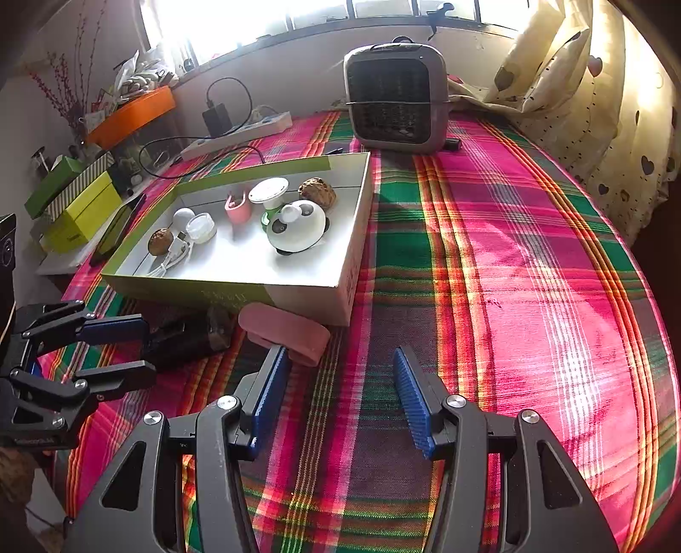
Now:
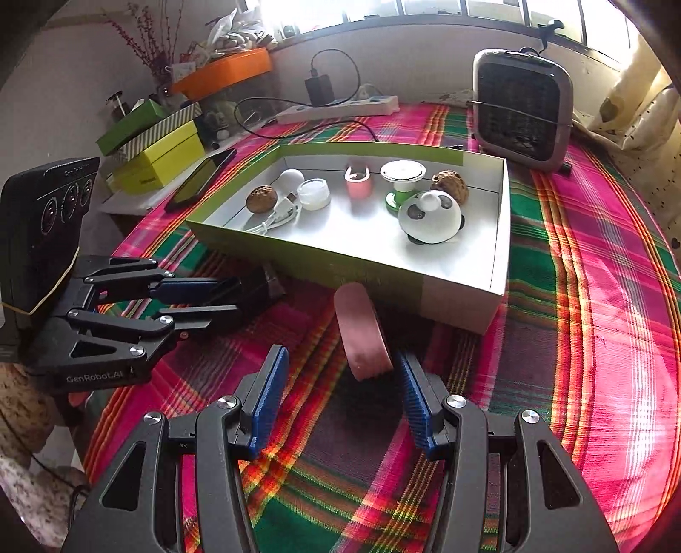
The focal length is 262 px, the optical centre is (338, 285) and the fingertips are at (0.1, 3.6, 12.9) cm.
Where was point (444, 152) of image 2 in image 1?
[316, 160]
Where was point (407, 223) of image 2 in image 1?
[274, 237]
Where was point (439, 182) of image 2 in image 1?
[303, 191]
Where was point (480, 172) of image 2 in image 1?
[348, 171]
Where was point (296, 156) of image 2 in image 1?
[190, 194]
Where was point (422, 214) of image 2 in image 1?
[284, 226]
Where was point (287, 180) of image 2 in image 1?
[179, 220]
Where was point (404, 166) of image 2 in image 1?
[269, 184]
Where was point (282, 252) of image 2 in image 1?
[177, 289]
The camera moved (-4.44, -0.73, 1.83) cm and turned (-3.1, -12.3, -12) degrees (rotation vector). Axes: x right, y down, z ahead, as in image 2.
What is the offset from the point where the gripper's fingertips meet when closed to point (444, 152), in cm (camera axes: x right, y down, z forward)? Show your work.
In image 1: (316, 160)
Lens distortion: too large to triangulate
Estimated depth: about 18.8 cm
Right of the camera: about 8.9 cm
Down from the camera: about -11.2 cm
Offset = (right, down, depth) - fingertips = (8.9, -11.2, 18.8) - (0.1, 3.6, 12.9) = (8.8, -14.8, 5.9) cm
Between the fingers? no
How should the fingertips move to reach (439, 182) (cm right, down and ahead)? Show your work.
In image 1: (303, 191)
Lens distortion: too large to triangulate
Estimated depth: about 17.5 cm
Right of the camera: about 7.6 cm
Down from the camera: about -7.7 cm
Offset = (right, down, depth) - fingertips = (7.6, -7.7, 17.5) - (0.1, 3.6, 12.9) = (7.5, -11.3, 4.6) cm
Between the fingers? no
